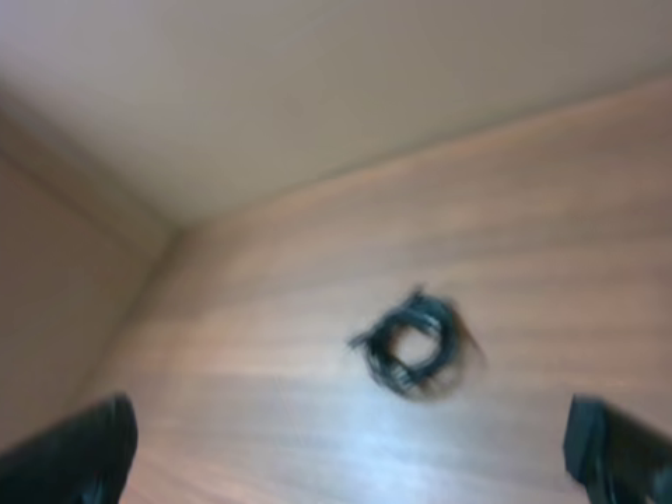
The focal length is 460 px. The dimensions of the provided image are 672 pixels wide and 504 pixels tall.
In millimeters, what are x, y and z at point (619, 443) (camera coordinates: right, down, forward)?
(49, 33, 76)

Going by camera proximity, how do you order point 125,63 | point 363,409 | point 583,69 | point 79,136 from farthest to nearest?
point 79,136 → point 125,63 → point 583,69 → point 363,409

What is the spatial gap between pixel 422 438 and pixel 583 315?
0.615 feet

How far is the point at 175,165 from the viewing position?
3.130 ft

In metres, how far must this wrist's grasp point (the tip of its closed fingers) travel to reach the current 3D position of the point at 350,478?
0.40

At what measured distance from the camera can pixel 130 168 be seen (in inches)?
39.72

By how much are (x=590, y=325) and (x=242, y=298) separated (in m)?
0.54

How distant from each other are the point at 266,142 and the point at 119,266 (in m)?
0.48

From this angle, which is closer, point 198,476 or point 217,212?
point 198,476

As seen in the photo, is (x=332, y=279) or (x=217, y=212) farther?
(x=217, y=212)

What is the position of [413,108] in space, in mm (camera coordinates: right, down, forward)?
(117, -214, 671)

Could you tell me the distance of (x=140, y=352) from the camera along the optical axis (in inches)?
34.50

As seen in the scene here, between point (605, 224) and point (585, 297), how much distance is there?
86mm

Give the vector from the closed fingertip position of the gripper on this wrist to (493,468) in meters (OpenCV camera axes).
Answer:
(0.127, 0.146, 0.277)

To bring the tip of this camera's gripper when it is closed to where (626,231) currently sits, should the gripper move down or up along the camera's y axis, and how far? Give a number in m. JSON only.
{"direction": "up", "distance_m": 0.054}

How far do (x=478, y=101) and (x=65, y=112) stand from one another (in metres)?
0.79

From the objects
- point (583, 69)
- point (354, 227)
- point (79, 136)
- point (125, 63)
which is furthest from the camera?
point (79, 136)

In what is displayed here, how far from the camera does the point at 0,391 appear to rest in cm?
85.1

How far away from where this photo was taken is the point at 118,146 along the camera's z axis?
956 millimetres

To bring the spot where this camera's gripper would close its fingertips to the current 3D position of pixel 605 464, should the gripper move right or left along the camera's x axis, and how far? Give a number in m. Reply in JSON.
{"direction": "right", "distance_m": 0.045}

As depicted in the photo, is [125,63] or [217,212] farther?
[217,212]

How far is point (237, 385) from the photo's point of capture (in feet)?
2.10

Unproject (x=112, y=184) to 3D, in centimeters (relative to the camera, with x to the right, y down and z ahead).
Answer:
(-50.6, -15.4, 105.4)

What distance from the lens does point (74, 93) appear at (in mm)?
862

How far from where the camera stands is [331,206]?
0.78m

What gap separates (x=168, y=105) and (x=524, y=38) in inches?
23.45

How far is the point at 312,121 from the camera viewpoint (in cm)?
75.1
